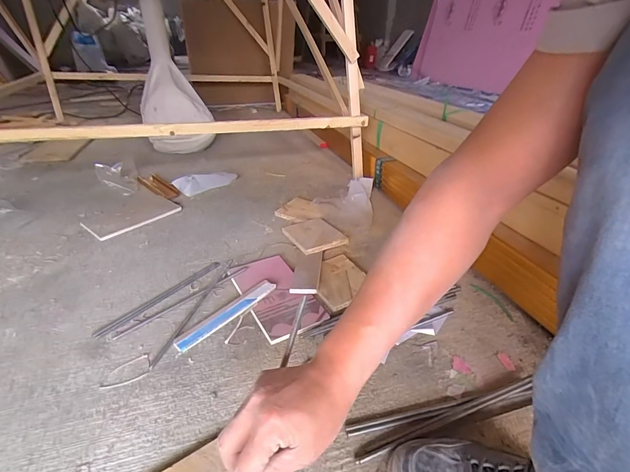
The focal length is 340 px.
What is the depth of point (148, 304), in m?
0.667
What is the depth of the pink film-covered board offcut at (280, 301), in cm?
66.2
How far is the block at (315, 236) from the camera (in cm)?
83.6
